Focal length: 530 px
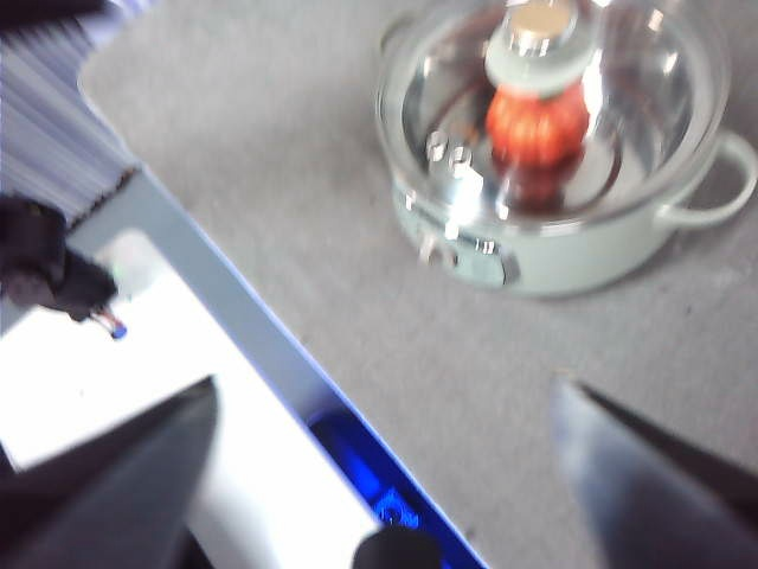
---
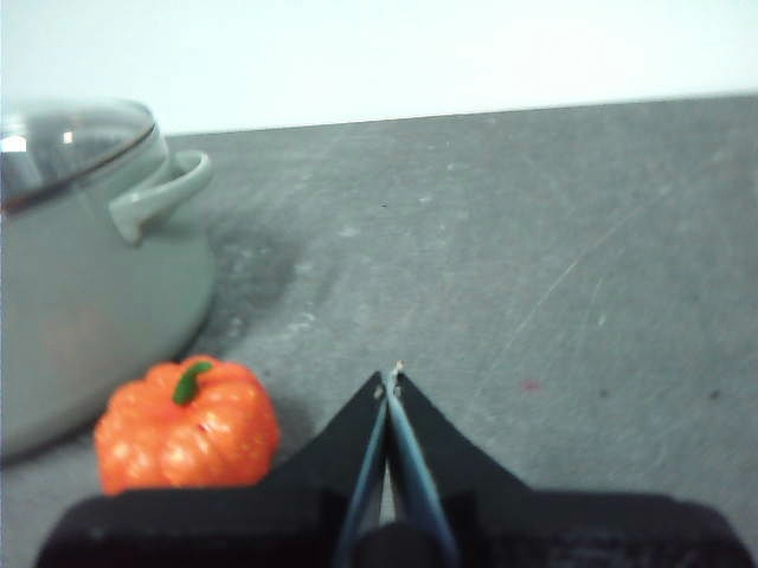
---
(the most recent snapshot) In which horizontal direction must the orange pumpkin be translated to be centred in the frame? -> Right.
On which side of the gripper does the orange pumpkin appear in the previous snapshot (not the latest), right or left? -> Right.
